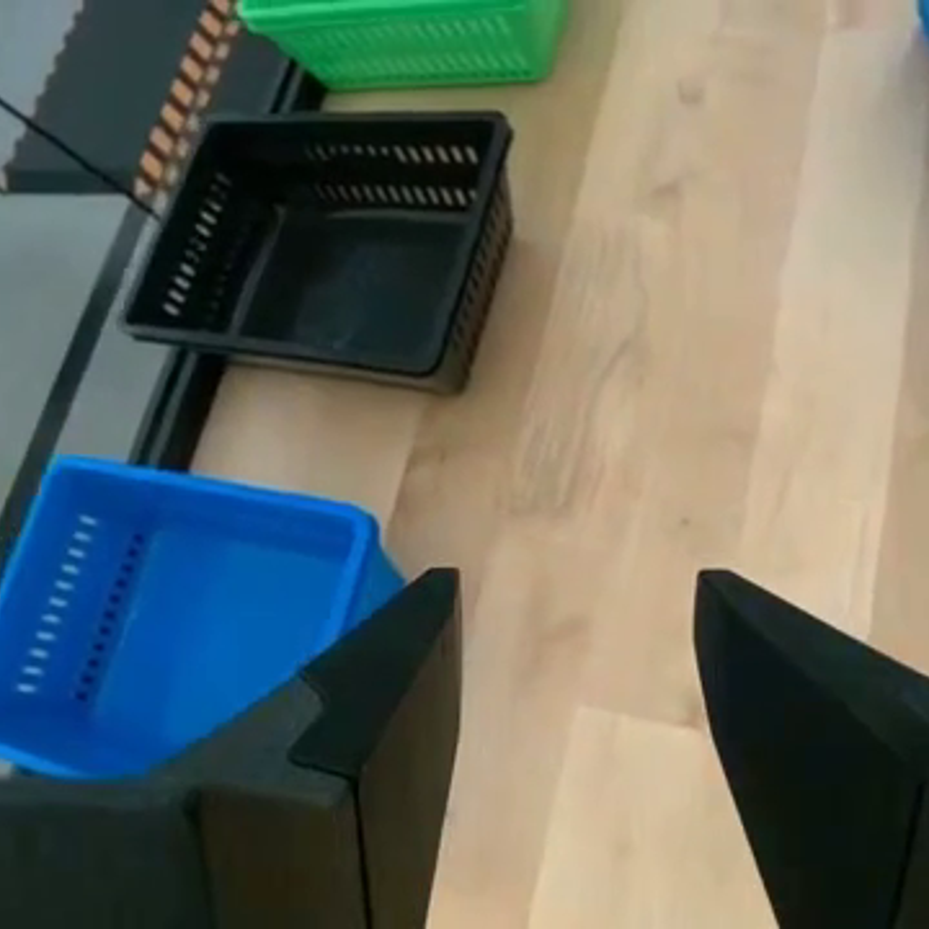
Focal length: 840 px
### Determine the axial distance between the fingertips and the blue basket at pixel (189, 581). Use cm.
around 22.8 cm

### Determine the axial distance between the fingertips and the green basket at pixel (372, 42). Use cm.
around 34.0 cm

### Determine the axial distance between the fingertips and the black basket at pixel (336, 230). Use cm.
around 32.3 cm

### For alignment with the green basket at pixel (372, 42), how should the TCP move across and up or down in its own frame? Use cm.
7.2 cm left / 11.2 cm up

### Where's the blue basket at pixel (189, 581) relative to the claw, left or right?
left

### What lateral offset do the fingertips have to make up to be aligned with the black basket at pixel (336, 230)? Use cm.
9.2 cm left

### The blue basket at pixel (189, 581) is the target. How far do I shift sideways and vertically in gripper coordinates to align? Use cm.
14.7 cm left / 11.3 cm down

